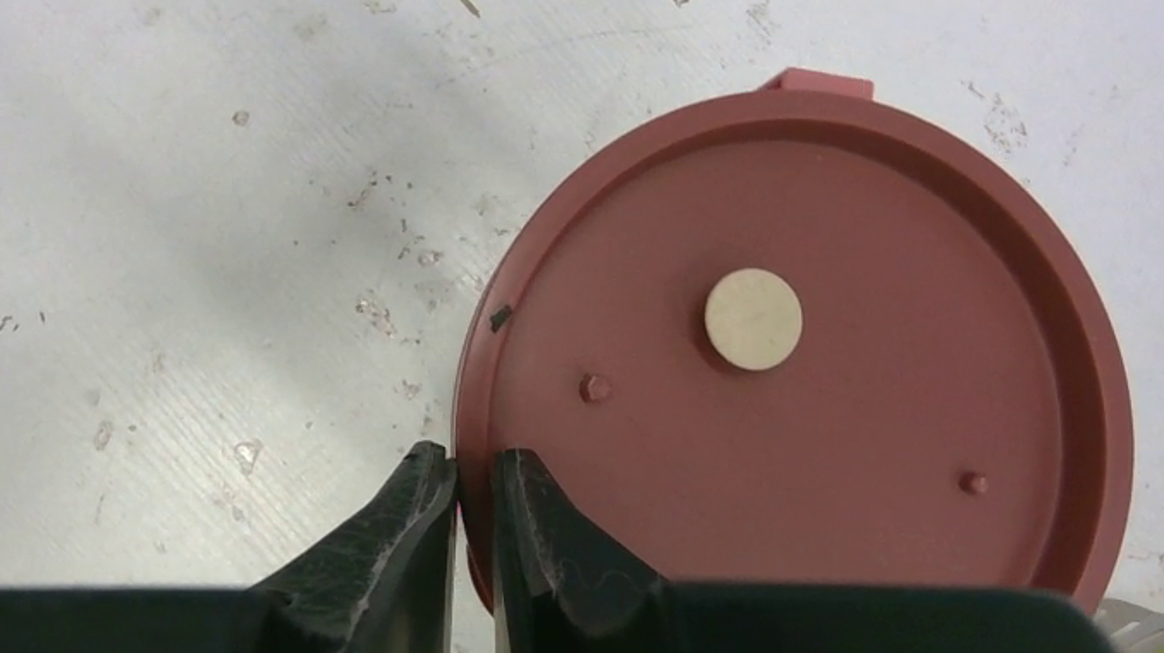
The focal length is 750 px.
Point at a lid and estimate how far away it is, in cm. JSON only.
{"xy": [795, 358], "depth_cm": 15.9}
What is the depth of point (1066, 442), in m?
0.160
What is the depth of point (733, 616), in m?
0.033
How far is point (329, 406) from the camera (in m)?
0.314
